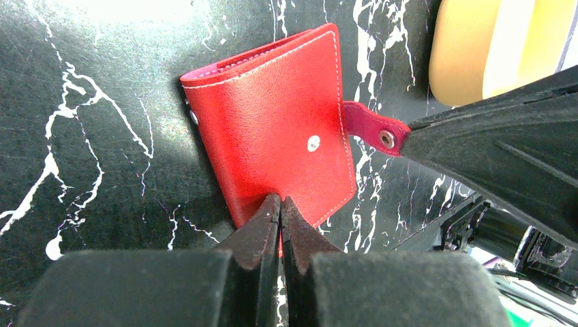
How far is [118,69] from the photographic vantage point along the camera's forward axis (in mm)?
103

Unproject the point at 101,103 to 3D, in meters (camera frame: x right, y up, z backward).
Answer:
(-0.064, 0.022, -0.102)

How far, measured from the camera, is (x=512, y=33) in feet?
0.907

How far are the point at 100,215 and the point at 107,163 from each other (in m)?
0.021

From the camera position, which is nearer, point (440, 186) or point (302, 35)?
point (302, 35)

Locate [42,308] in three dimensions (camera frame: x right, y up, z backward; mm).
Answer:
(-25, -14, -30)

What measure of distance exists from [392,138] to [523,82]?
27.4 centimetres

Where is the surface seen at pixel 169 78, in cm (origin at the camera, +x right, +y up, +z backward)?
(-4.4, 3.4, -11.4)

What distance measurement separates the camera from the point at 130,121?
11.0 centimetres

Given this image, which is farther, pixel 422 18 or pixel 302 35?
pixel 422 18

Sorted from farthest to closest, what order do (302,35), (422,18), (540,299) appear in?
(540,299) > (422,18) > (302,35)

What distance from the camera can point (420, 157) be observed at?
13.3 centimetres

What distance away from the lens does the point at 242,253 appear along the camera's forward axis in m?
0.077

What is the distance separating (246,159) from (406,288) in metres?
0.102

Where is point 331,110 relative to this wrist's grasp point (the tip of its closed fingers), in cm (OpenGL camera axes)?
(2.7, 4.6, -0.1)

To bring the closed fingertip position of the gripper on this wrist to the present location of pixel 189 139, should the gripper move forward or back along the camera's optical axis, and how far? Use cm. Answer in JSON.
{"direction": "back", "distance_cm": 2.3}

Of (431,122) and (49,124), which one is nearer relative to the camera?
(49,124)

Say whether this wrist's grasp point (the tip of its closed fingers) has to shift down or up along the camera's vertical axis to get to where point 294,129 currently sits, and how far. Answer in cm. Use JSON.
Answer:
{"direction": "up", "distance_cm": 3.5}

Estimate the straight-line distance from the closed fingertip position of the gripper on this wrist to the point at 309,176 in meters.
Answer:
0.022

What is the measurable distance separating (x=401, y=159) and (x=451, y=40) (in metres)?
0.094

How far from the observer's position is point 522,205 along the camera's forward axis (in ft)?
0.403

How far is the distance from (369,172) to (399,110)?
51 millimetres

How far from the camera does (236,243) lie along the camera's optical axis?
86 mm

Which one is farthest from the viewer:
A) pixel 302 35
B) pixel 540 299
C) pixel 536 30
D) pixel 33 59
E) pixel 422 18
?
pixel 540 299

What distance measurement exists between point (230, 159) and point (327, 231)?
0.113 m

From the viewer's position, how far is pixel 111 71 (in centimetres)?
10.1

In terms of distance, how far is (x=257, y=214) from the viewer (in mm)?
116
